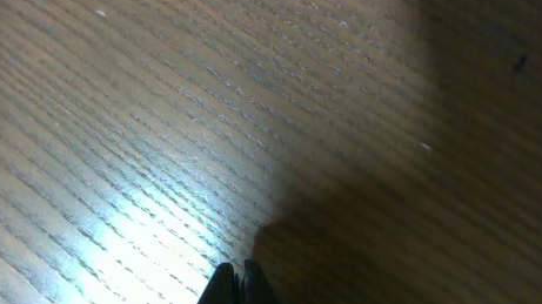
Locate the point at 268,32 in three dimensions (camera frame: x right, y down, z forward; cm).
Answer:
(-0.1, -3.4, 10.9)

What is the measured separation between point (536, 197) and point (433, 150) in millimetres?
28

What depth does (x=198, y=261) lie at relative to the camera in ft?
0.36

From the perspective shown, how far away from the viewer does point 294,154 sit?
0.359ft

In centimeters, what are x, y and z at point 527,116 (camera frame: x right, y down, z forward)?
(6.6, -0.9, 10.6)

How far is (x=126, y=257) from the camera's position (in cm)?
11.2

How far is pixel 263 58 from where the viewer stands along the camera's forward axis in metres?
0.11

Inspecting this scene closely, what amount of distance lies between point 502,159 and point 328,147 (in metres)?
0.04

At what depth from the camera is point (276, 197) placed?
11.0cm

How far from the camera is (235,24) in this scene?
0.360ft

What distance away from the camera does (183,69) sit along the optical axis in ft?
0.36

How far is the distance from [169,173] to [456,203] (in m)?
0.08

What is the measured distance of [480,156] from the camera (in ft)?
0.35

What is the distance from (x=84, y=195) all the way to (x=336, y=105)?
0.08 metres

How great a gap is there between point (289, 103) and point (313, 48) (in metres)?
0.02

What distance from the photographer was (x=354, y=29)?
4.25 inches

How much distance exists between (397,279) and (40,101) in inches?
4.68

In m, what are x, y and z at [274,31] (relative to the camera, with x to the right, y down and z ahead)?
(0.001, -0.034, 0.109)
